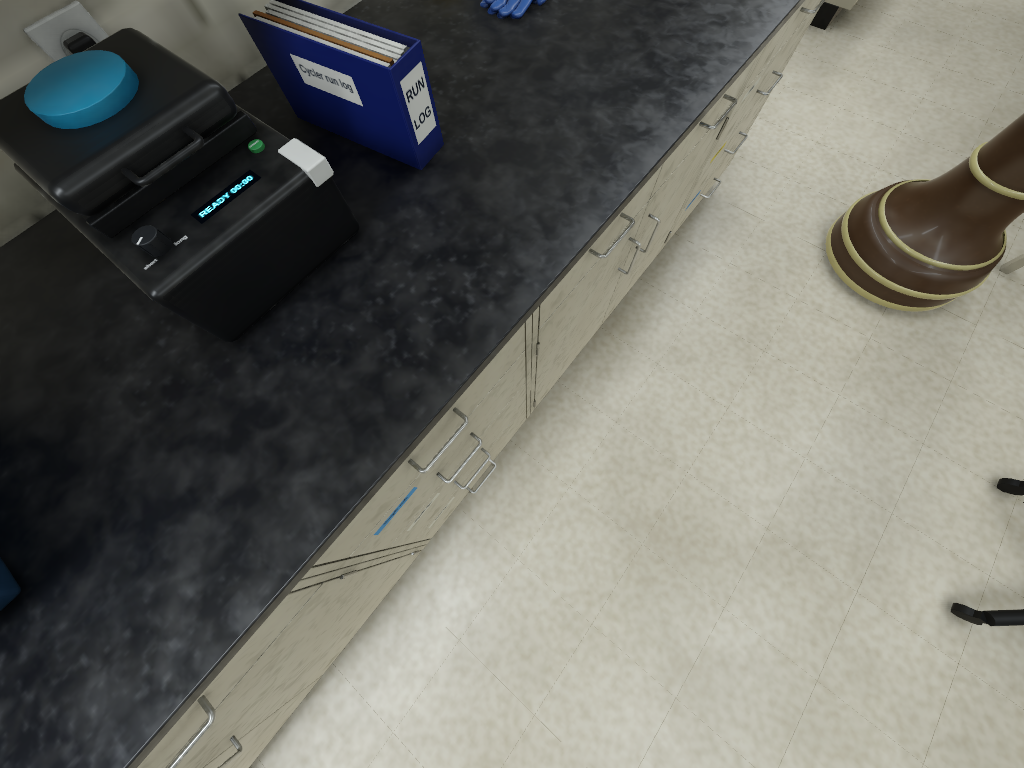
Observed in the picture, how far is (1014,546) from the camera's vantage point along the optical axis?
1207mm

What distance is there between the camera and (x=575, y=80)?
26.80 inches

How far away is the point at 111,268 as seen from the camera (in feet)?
1.887

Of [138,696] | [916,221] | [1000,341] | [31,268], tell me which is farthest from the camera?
[1000,341]

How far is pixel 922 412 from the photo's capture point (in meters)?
1.367

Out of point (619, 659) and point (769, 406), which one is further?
point (769, 406)

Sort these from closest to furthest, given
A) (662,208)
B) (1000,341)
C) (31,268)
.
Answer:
(31,268)
(662,208)
(1000,341)

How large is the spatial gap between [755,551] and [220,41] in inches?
74.23

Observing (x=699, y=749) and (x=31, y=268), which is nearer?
(x=31, y=268)

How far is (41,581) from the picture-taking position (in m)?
0.424

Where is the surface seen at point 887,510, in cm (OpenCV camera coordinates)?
(129.2, 43.5, 125.9)

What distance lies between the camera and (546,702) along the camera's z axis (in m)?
1.117

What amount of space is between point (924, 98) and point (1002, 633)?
2.484 metres

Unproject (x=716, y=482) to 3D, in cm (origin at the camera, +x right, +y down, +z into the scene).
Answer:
(73.4, 35.3, 131.3)

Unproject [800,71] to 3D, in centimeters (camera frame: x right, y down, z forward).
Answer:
(159.7, -173.0, 202.5)

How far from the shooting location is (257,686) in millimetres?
652

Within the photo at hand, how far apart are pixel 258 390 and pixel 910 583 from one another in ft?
6.175

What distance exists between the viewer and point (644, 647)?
1.154 m

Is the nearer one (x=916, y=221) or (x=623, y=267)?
(x=623, y=267)

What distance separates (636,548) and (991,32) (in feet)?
11.559

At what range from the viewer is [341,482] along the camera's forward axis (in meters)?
0.448

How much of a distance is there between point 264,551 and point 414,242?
0.459m

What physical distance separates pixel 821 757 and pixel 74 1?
227.6 centimetres
